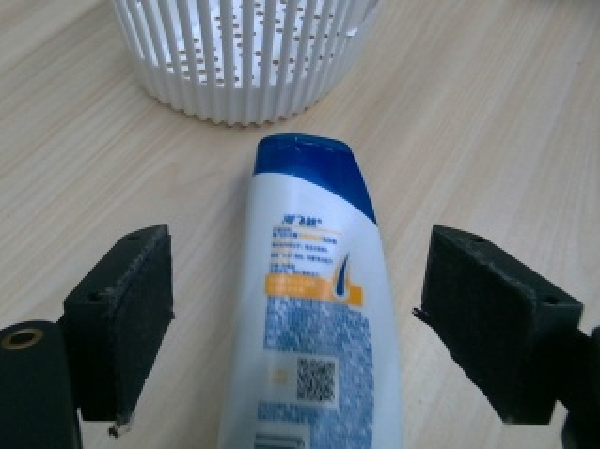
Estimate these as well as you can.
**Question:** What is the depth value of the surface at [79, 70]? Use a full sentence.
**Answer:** The z-distance from the camera to the surface at [79, 70] is 21.3 cm.

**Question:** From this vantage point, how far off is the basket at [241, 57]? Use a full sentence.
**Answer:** The range from the camera to the basket at [241, 57] is 16.7 cm.

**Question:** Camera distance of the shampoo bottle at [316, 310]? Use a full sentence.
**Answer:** Measured from the camera, the shampoo bottle at [316, 310] is 13.8 cm away.

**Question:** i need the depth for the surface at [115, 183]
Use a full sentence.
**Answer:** In camera coordinates, the surface at [115, 183] has a depth of 18.6 cm.

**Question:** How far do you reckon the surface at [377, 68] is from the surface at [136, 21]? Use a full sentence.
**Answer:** The distance of the surface at [377, 68] from the surface at [136, 21] is about 13.7 cm.

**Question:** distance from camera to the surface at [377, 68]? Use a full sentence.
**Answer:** The distance from the camera to the surface at [377, 68] is 24.1 cm.

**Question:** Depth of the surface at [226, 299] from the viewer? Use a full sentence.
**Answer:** The surface at [226, 299] is at a depth of 17.0 cm.

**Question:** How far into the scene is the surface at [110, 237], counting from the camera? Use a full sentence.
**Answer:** The scene depth at the surface at [110, 237] is 17.4 cm.

